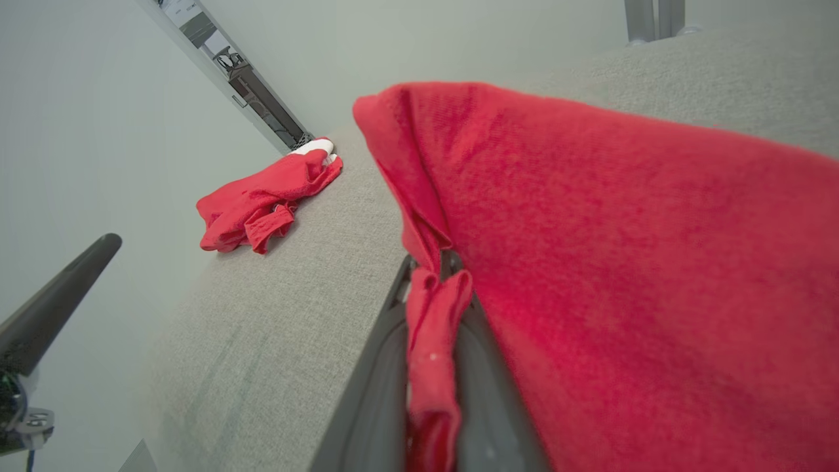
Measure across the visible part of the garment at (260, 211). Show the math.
Physical size: about 19.1 cm
Edges: (201, 241), (339, 171)
Size in the image = sqrt((339 - 201)^2 + (241 - 171)^2) = 155 px
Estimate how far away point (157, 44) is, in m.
0.68
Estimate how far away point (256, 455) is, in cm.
19.9
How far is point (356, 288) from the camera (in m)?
0.24
